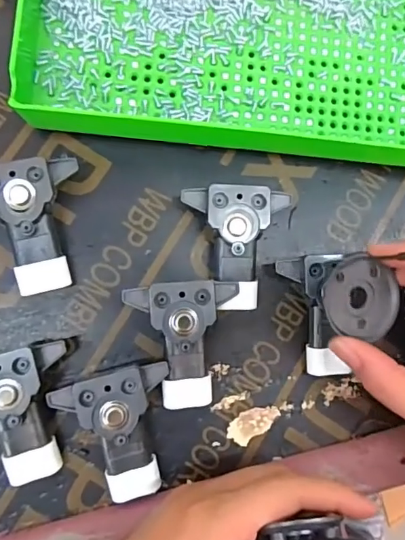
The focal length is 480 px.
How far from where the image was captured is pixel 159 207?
27.0 cm

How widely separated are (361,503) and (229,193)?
0.524ft

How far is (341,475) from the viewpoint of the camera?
25.8cm

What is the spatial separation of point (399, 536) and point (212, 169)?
885 mm

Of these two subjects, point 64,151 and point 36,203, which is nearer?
point 36,203

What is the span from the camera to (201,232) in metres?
0.272

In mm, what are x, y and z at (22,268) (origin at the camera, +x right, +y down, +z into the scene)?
(-90, -1, 250)

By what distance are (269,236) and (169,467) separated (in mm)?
137

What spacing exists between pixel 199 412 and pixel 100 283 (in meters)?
0.088

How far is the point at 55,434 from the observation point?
257 millimetres

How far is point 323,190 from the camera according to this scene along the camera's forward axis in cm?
27.8

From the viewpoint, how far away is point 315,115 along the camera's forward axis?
0.268 meters

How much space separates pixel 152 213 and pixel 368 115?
0.445 feet

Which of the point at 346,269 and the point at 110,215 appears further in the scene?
the point at 110,215

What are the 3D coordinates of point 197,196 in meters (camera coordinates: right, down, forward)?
(-0.002, -0.039, 0.255)

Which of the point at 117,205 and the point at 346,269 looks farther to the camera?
the point at 117,205

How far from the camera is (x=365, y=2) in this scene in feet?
0.892

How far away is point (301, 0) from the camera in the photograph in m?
0.268

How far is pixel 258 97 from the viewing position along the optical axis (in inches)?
10.39

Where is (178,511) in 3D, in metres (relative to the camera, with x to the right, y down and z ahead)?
(-0.009, 0.101, 0.206)

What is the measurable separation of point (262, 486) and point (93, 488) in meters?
0.098
